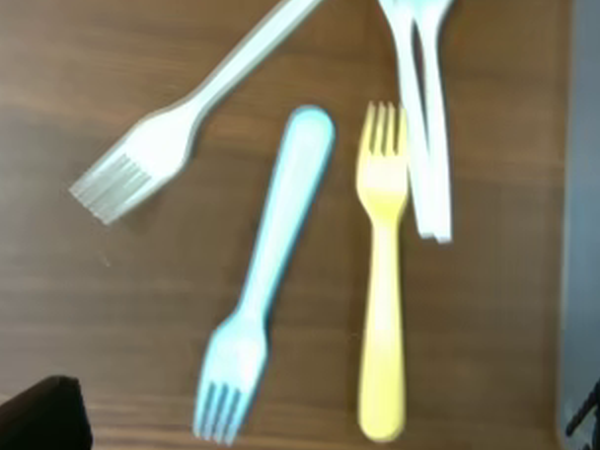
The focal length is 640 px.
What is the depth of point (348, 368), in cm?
30.8
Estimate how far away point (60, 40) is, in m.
0.296
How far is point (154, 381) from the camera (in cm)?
29.1
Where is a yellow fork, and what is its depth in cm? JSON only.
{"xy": [385, 160], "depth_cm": 31.6}
